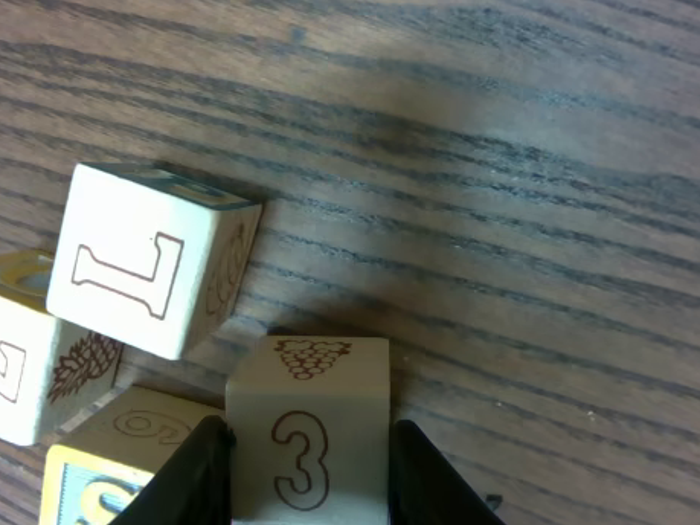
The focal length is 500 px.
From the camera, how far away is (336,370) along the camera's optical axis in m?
0.097

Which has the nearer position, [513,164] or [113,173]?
[113,173]

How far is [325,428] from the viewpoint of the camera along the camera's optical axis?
8.7 centimetres

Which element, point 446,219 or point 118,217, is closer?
point 118,217

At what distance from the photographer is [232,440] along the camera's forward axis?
0.088 metres

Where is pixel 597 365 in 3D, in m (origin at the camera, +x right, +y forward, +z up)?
(0.055, 0.113, -0.023)

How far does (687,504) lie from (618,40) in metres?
0.103

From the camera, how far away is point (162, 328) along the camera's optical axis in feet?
0.297

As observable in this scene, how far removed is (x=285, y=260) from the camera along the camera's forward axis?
0.117m

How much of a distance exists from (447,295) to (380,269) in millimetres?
16

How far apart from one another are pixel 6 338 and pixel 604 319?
125mm

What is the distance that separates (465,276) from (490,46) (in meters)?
0.049

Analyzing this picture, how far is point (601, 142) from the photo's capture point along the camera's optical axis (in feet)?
0.348

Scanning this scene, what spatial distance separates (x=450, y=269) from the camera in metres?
0.113

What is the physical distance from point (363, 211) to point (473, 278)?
0.095 feet

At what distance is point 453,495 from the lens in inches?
2.57

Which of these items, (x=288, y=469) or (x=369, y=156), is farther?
(x=369, y=156)

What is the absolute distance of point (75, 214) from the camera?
89 millimetres

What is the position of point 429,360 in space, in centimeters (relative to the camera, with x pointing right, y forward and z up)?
(1.8, 11.7, -2.3)

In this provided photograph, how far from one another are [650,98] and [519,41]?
0.029m

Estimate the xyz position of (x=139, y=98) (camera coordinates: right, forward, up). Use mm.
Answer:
(-50, 115, 39)
